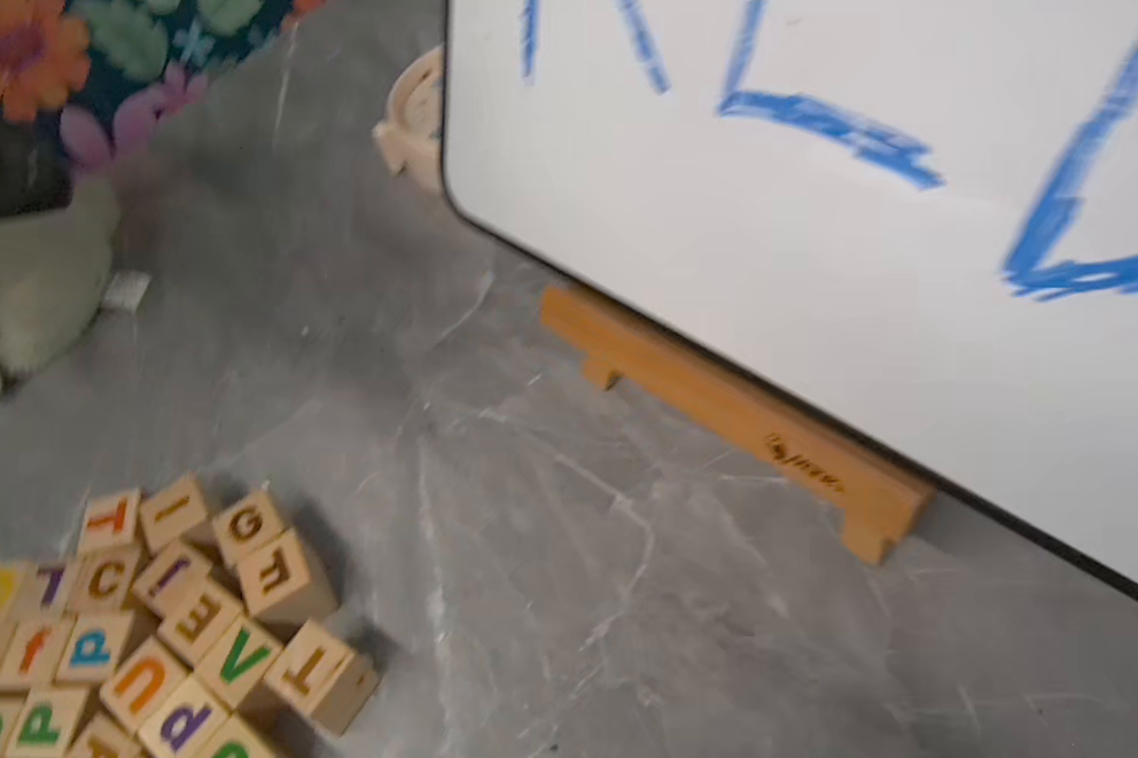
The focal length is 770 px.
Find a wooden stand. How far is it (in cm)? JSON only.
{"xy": [809, 448], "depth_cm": 30.5}
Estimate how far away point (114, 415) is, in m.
0.48
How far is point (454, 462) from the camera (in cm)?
40.9
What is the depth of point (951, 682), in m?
0.30
